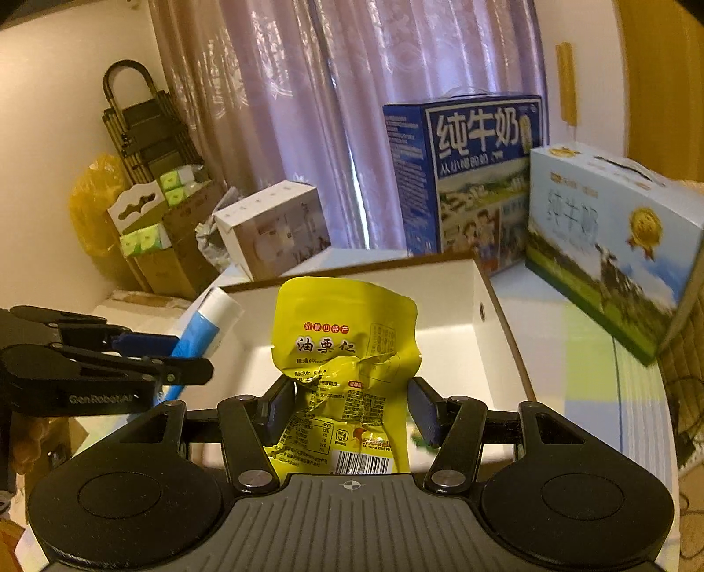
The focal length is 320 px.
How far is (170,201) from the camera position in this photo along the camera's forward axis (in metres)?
1.285

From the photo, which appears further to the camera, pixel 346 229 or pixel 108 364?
pixel 346 229

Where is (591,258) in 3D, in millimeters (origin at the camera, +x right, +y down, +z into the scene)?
(310, -59, 340)

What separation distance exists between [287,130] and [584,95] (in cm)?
125.5

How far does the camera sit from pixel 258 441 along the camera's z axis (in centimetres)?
7.0

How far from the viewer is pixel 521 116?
35.1cm

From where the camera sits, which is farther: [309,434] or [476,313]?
[476,313]

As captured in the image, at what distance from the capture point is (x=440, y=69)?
0.963 meters

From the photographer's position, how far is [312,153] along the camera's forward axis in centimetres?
139.9

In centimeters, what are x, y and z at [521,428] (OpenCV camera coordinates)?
(4.4, 3.2, 7.2)

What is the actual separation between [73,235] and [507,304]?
5.824 feet

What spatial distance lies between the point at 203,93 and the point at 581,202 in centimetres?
180.2

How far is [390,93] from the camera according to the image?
43.18 inches

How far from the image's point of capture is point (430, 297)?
39.3 centimetres

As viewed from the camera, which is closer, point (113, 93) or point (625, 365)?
point (625, 365)

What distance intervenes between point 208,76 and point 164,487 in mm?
1873

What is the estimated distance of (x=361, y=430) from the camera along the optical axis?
0.333 feet
